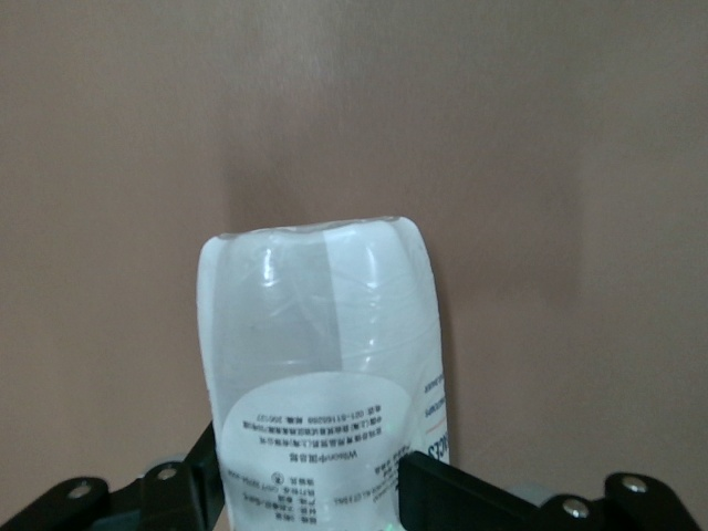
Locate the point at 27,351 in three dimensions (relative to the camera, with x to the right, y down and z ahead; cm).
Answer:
(-16.6, 4.2, 21.4)

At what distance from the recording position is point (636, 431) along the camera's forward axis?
19.2 cm

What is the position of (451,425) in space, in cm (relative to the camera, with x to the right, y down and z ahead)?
(4.4, 7.4, 19.9)

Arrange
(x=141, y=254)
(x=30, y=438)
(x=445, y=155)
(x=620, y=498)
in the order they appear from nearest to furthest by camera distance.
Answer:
(x=620, y=498) → (x=445, y=155) → (x=141, y=254) → (x=30, y=438)

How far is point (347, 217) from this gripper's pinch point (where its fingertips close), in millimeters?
84

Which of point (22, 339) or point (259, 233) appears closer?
point (259, 233)

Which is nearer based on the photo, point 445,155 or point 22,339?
point 445,155

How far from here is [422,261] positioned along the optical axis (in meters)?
0.16

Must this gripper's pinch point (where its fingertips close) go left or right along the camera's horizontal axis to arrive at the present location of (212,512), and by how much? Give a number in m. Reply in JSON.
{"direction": "left", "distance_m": 0.030}

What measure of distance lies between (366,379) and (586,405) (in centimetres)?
13.6

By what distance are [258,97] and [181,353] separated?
0.12 m

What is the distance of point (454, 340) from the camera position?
0.19m

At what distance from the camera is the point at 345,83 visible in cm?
17.2

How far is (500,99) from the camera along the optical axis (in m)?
0.17

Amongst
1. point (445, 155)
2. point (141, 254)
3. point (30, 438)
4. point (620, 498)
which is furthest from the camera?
point (30, 438)

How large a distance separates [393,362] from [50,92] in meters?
0.19

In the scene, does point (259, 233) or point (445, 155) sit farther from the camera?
point (445, 155)

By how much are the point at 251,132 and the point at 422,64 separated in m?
0.07

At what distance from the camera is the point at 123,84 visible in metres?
0.18

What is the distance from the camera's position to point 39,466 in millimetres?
230

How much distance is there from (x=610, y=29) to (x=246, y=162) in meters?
0.15

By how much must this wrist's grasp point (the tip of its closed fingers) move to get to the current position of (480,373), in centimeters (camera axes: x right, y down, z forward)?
(6.7, -1.2, 2.9)

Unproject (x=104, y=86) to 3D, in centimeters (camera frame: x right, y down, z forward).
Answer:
(-10.7, -7.7, 18.0)

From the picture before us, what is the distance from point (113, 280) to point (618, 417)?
242 mm

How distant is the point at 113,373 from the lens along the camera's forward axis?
0.698ft

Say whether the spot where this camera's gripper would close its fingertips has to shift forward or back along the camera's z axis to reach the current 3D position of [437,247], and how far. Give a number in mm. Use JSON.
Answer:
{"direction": "forward", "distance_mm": 19}

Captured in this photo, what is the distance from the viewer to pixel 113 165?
18.8 cm
